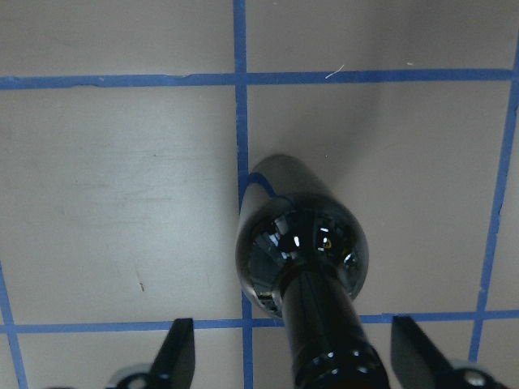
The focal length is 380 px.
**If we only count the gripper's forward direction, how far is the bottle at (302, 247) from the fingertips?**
The bottle at (302, 247) is 2.1cm ahead.

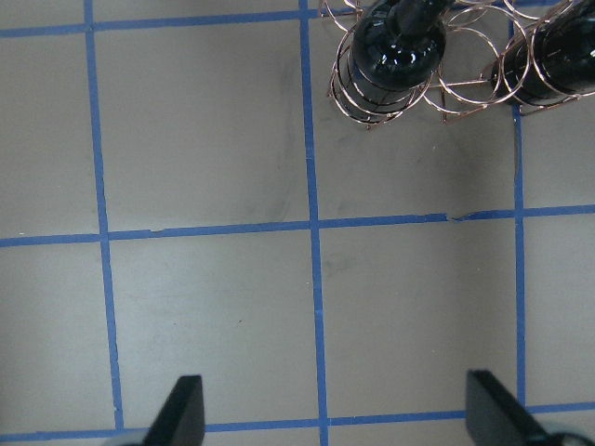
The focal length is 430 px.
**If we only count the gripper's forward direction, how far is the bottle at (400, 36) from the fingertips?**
The bottle at (400, 36) is 15.9cm ahead.

